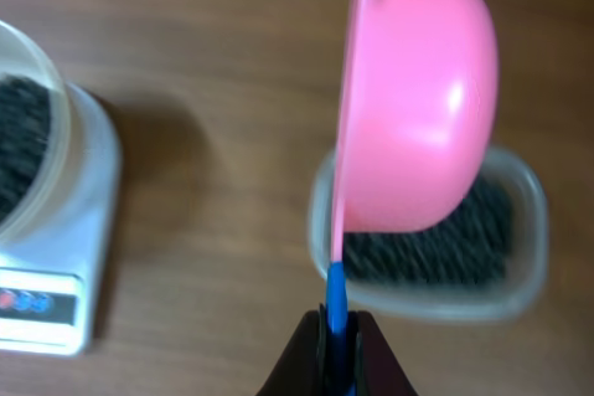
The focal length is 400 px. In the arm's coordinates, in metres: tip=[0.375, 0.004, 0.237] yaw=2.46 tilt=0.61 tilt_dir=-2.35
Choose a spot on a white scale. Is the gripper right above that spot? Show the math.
White scale: at (22, 287)
Going straight down, the gripper lands at: (320, 278)
Offset right in the picture ≈ -0.230 m
Offset up in the picture ≈ -0.009 m
Picture right, in the arm's axes = (cos(yaw), sin(yaw)) = (cos(2.46), sin(2.46)) = (-0.777, 0.630)
Picture up, in the arm's axes = (-sin(yaw), cos(yaw)) = (-0.630, -0.777)
Move = offset right × picture right + offset up × picture up = -0.230 × (-0.777, 0.630) + (-0.009) × (-0.630, -0.777) = (0.184, -0.138) m
New position = tip + move = (0.375, 0.004) + (0.184, -0.138) = (0.559, -0.134) m
Distance to move = √(0.184² + (-0.138)²) = 0.230 m
Lined up (within 0.02 m)? 0.230 ≥ 0.02, so no
